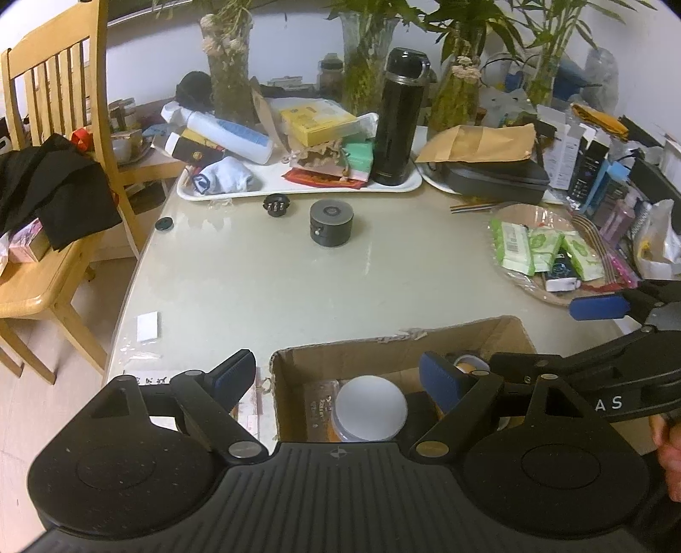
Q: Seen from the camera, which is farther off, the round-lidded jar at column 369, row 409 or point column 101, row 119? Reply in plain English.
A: Point column 101, row 119 is farther.
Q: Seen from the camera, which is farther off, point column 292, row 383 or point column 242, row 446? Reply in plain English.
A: Point column 292, row 383 is farther.
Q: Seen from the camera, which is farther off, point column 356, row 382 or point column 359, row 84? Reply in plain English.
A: Point column 359, row 84 is farther.
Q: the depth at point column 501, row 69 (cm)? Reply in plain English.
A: Point column 501, row 69 sits about 86.1 centimeters away.
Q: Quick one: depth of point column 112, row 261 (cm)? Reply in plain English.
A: Its depth is about 96.1 centimeters.
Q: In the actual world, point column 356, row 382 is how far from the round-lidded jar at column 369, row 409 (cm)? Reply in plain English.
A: About 2.3 centimeters.
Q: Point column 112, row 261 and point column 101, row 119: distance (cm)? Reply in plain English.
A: approx 63.5 centimeters
